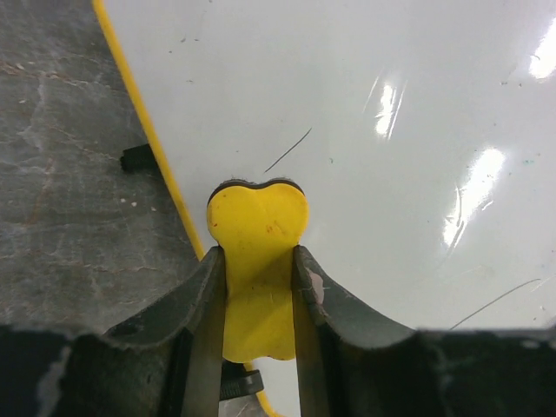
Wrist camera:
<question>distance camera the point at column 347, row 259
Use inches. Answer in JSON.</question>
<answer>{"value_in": 8.3}</answer>
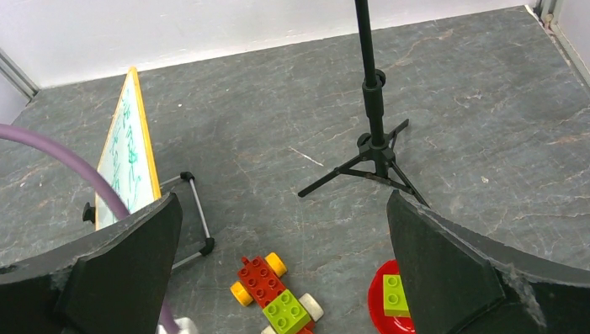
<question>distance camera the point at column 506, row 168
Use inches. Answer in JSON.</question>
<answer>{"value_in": 17.1}</answer>
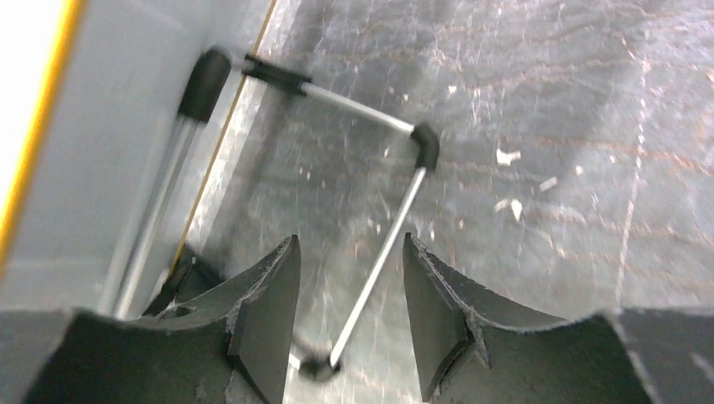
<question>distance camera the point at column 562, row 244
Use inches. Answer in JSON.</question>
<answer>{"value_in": 6.2}</answer>
